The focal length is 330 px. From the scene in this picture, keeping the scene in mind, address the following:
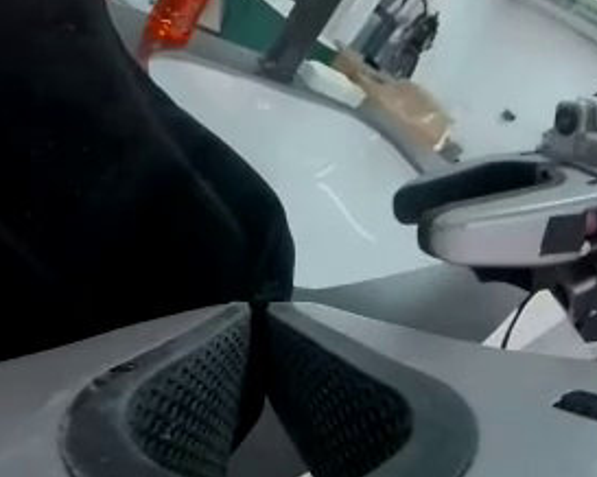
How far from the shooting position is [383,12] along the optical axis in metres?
3.353

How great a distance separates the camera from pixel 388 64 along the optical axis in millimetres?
3497

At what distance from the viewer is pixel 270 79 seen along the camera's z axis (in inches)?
16.47

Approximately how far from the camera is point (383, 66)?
3507 mm

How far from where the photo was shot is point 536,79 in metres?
3.877

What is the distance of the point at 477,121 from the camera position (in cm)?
460.1

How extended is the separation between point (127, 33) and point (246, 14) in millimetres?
2339

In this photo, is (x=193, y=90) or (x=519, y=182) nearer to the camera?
(x=519, y=182)

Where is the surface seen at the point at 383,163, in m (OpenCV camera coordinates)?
(0.131, -0.110, 0.494)

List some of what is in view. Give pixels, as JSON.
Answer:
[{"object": "bag", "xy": [22, 173]}]

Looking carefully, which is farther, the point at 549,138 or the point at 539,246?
the point at 549,138

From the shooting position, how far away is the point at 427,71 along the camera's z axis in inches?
166.96

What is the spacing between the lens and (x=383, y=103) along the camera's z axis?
2.554m

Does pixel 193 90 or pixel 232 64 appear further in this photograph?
pixel 232 64

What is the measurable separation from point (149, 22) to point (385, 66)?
384.3 centimetres

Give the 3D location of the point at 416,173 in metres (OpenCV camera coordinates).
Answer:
(0.198, -0.101, 0.539)

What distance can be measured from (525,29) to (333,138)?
5441mm

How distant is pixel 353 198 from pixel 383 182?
0.097 metres
